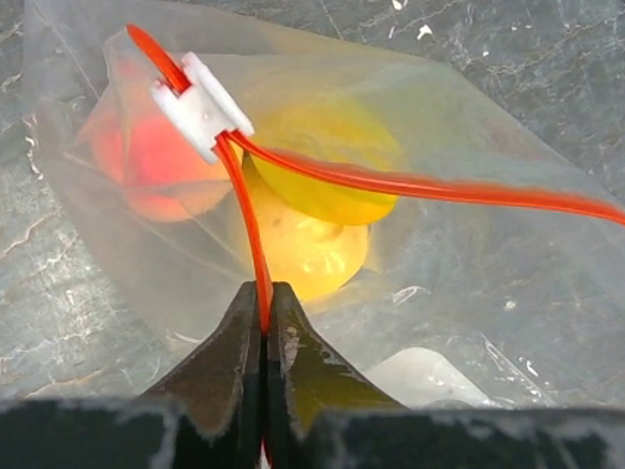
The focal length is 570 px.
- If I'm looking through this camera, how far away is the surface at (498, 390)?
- 17.1 in
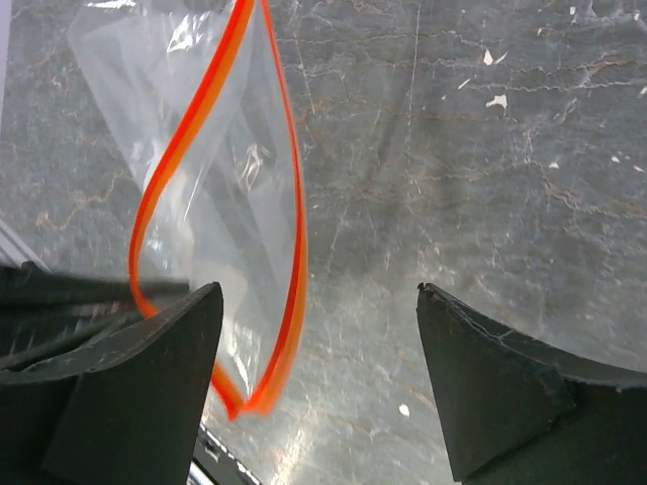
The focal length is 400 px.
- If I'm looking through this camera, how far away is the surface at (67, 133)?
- 17.7 in
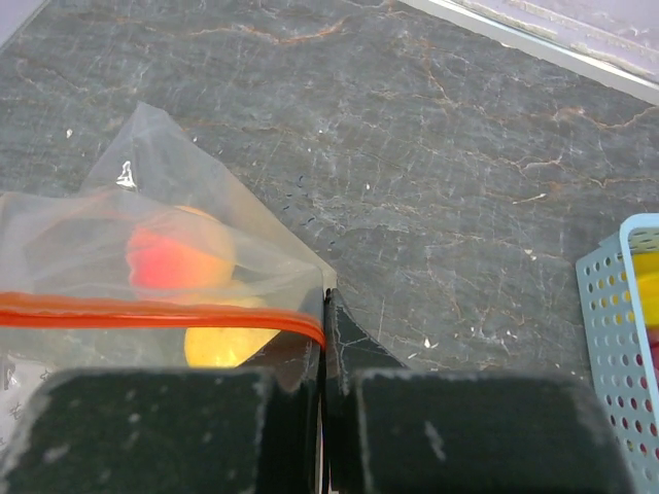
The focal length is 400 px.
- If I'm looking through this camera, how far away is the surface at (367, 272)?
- 14.7 in
